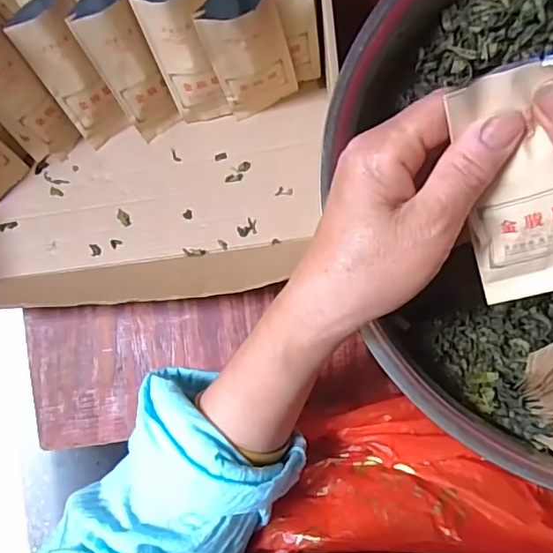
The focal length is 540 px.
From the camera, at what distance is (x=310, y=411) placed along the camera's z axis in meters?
0.398

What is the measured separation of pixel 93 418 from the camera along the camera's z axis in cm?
40.7

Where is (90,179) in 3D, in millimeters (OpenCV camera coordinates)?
(-151, -78, 434)

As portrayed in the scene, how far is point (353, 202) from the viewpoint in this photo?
249 mm

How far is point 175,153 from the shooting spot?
429 mm

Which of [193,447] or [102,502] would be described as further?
[102,502]

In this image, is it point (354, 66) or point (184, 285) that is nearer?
point (354, 66)

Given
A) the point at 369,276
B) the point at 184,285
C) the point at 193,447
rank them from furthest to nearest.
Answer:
1. the point at 184,285
2. the point at 193,447
3. the point at 369,276

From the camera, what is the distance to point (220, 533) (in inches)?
11.43

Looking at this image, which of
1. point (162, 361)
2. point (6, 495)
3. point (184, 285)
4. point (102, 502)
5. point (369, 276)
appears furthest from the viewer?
point (6, 495)

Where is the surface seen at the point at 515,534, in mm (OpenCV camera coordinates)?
(139, 151, 319)

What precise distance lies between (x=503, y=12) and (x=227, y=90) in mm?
175

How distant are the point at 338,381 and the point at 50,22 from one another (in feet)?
1.019

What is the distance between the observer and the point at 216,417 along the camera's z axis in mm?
285

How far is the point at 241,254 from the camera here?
39.5 centimetres

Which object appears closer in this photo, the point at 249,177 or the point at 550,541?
the point at 550,541

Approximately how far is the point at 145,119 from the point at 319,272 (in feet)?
0.768

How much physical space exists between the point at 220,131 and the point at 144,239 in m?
0.102

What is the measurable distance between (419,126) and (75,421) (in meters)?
0.324

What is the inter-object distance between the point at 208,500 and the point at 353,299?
130mm

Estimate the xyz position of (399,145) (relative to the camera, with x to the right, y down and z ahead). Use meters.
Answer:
(0.051, -0.055, 0.242)

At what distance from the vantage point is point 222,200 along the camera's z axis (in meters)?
0.422

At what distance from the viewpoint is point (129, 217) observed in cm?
42.6
